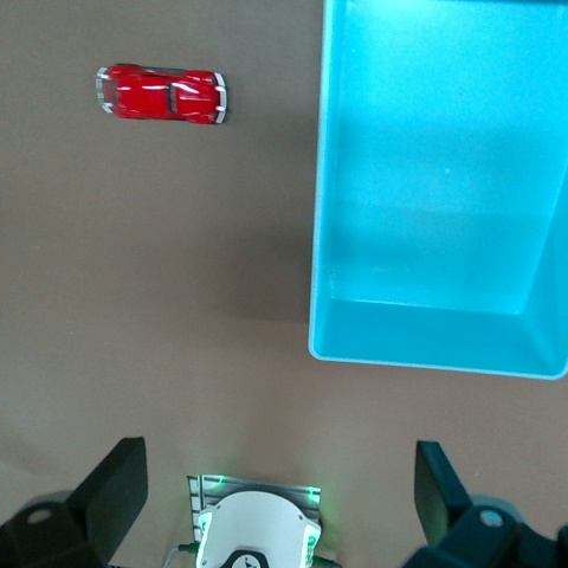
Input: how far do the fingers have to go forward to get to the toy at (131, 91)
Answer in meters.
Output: around 0.251 m
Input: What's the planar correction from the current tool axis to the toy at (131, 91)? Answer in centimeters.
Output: left: 14.4 cm; up: 19.8 cm
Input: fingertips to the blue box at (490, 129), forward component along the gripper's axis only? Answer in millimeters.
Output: around 274 mm
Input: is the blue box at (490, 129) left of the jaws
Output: no
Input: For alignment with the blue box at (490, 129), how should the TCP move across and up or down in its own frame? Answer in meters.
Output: right: 0.174 m; up: 0.172 m
